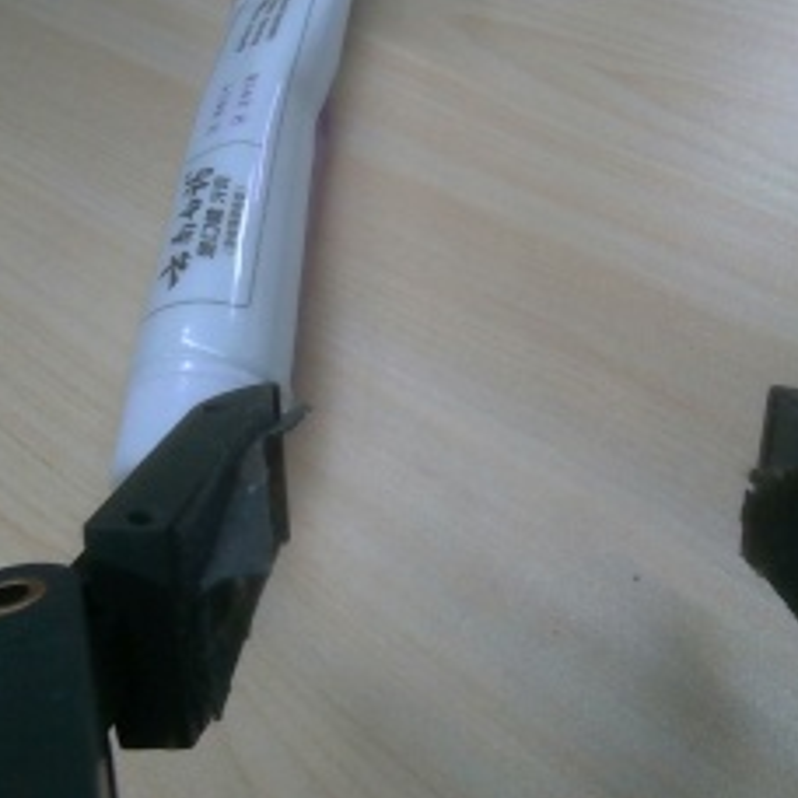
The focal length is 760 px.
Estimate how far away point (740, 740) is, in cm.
12.1
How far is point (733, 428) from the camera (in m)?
0.151
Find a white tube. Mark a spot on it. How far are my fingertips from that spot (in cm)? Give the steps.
Where the fingertips would meet: pixel (510, 425), depth ≈ 11.2 cm
White tube: pixel (218, 334), depth ≈ 13.9 cm
Forward = object depth - fingertip depth = 13.9 - 11.2 = 2.7 cm
Right of the fingertips ≈ -5.1 cm
Down from the fingertips ≈ -1.5 cm
Straight-line distance = √(forward² + right² + down²) = √(2.7² + (-5.1)² + (-1.5)²) = 6.0 cm
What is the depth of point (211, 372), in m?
0.137
